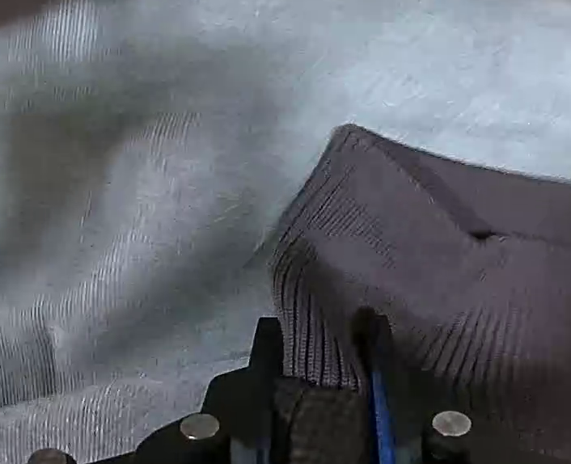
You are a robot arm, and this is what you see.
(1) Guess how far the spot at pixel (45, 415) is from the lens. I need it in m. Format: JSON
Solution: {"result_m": 0.117}
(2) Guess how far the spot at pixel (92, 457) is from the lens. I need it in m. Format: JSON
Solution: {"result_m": 0.111}
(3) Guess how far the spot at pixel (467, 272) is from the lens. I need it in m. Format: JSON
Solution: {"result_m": 0.123}
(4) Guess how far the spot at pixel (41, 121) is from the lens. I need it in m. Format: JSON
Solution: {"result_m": 0.134}
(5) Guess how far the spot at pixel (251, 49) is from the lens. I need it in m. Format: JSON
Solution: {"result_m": 0.134}
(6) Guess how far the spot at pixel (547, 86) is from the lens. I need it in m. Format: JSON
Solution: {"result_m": 0.143}
